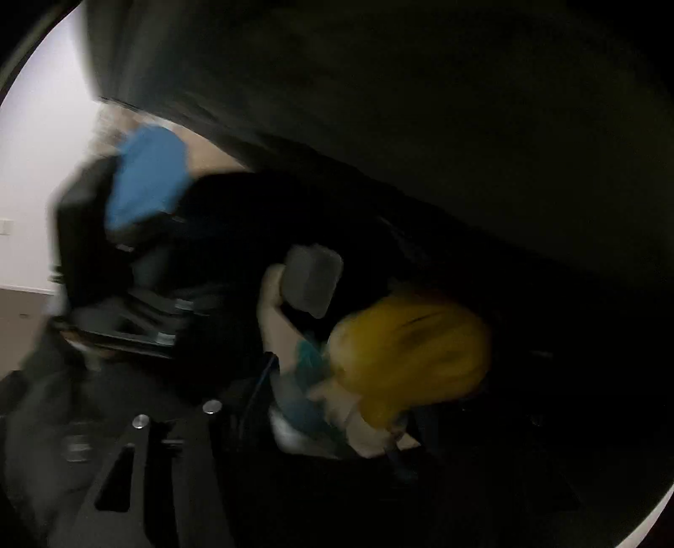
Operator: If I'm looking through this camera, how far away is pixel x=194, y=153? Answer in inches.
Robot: 25.7 inches
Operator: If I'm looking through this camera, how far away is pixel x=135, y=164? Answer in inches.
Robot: 21.8 inches
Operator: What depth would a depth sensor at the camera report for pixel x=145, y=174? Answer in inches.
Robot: 22.3 inches
